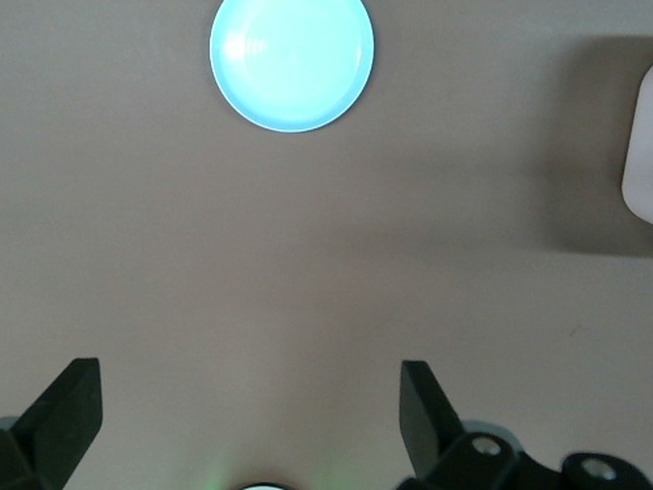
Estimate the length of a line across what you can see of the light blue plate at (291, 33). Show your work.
Actual span ≈ 18.5 cm
Opposite edges: (210, 47), (373, 47)
Span in the image = 373 − 210 = 163 px
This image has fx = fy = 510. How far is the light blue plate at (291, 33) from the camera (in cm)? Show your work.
Distance = focal length × actual span ÷ span in the image = 510 × 18.5 ÷ 163 = 57.9 cm
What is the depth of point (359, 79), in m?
0.582
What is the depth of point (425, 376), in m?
0.137
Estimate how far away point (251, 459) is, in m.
0.710
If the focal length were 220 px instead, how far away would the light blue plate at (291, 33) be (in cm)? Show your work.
Distance = focal length × actual span ÷ span in the image = 220 × 18.5 ÷ 163 = 25.0 cm
